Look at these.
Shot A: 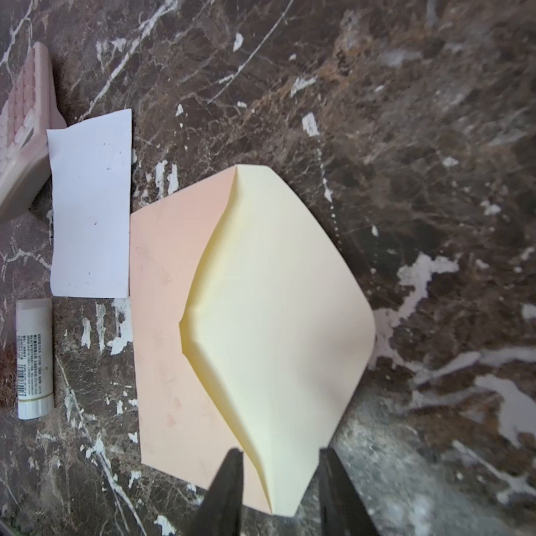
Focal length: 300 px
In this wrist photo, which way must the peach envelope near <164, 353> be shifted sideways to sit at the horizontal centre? right
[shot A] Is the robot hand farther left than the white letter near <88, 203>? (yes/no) no
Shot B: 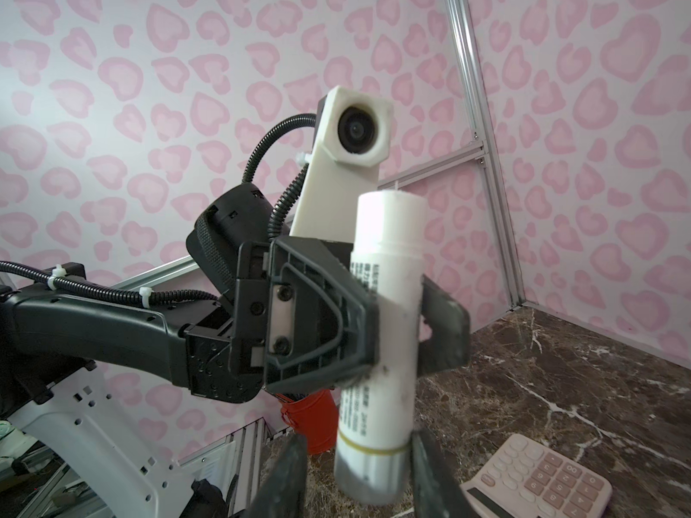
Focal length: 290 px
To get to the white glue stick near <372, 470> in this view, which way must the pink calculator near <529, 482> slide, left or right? left
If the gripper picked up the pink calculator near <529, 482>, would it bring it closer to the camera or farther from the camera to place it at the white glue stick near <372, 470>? closer
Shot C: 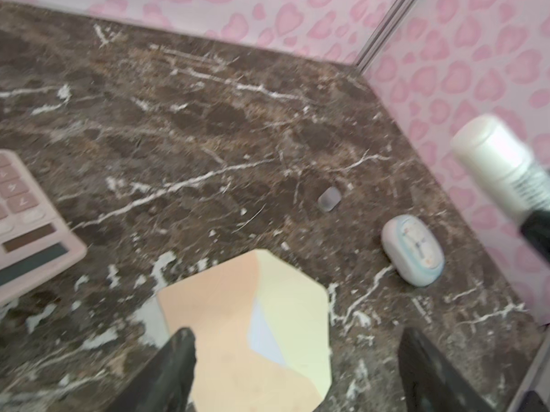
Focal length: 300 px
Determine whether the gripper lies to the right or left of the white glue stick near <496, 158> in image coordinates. left
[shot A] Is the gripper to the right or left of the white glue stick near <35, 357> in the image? right
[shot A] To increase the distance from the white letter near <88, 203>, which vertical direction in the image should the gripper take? down
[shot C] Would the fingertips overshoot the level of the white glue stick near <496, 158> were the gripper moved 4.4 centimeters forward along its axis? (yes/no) no
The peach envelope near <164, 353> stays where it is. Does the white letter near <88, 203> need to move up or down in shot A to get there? down
